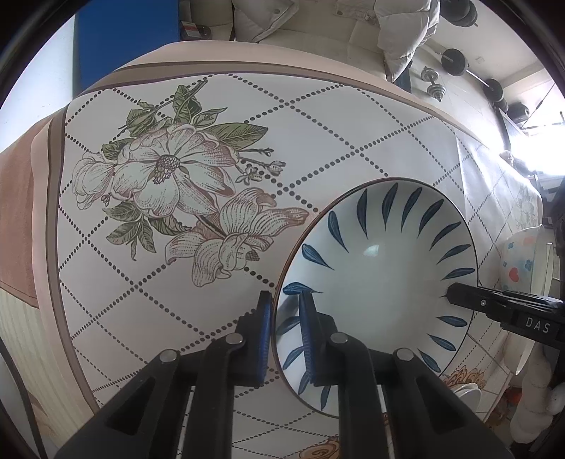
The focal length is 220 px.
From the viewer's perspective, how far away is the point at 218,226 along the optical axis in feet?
0.422

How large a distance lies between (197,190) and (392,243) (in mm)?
135

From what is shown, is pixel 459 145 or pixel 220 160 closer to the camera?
pixel 220 160

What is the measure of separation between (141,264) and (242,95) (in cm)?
13.6

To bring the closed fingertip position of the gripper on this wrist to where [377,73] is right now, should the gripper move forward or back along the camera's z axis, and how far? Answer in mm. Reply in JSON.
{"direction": "forward", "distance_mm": 325}

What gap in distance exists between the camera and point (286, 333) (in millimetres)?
113

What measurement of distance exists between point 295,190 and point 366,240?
5.6 centimetres

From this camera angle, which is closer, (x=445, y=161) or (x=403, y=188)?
(x=403, y=188)

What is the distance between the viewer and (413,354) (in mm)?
63

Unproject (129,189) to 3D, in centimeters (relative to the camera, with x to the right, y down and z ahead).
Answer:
(-10.7, -3.5, 11.9)

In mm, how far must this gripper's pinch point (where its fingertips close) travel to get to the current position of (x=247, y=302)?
24

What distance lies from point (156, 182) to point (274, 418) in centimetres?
20.4

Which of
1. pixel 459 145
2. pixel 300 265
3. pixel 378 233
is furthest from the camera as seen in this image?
pixel 459 145

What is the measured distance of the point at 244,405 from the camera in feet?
0.437

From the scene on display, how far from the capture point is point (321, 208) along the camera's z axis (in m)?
0.137

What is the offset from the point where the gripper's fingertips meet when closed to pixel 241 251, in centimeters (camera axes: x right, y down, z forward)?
(-2.6, -2.8, 0.1)

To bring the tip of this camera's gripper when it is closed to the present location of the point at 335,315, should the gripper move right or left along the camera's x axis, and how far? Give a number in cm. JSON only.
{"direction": "right", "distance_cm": 3.5}

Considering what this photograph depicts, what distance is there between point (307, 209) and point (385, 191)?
0.051m

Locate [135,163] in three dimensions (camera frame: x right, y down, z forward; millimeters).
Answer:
(-105, -54, 119)

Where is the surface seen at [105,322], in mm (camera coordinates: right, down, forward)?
(-139, 64, 117)

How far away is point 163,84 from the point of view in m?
0.118

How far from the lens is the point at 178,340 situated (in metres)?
0.126

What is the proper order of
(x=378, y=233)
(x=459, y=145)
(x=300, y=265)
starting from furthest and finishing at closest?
(x=459, y=145) > (x=378, y=233) > (x=300, y=265)

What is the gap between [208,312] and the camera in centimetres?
12.9

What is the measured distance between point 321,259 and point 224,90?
13.6cm

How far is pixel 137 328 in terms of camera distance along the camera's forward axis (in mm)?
121

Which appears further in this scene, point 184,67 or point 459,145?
point 459,145
